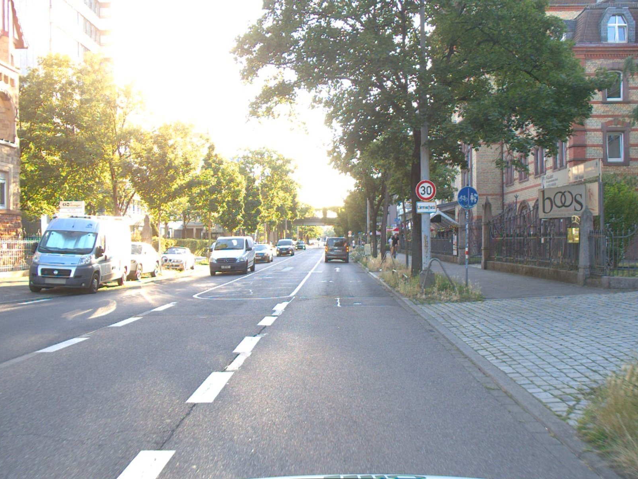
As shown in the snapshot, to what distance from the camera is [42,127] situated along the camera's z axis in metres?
43.5

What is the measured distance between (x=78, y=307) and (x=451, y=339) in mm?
9950

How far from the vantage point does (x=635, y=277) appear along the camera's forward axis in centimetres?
1530

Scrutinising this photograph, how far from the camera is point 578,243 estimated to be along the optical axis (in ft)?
59.3

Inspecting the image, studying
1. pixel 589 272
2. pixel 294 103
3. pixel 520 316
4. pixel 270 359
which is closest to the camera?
pixel 270 359

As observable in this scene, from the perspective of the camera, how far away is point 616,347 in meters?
8.22

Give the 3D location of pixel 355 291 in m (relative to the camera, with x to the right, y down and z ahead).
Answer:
(1.11, 1.53, 19.63)

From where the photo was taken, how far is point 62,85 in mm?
46648

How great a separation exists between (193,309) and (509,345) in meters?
8.17

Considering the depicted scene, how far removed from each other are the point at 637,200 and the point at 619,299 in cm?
913

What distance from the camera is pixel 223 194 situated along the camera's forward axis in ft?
162

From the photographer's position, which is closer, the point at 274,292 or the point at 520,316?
the point at 520,316

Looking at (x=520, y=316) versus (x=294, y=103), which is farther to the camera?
(x=294, y=103)

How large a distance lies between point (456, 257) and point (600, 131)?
988cm

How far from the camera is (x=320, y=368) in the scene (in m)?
7.75

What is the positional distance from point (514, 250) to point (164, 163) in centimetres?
1775

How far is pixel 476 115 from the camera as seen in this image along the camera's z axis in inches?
664

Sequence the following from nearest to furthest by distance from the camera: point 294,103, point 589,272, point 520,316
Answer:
point 520,316 → point 589,272 → point 294,103

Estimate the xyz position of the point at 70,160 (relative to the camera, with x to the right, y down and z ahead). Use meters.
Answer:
(-16.60, -5.05, 43.63)

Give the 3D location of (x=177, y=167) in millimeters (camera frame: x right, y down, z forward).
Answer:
(-7208, -3473, 32982)

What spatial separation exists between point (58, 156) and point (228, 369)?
42143mm

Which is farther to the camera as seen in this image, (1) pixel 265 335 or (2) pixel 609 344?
(1) pixel 265 335

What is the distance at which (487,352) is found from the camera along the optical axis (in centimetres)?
865
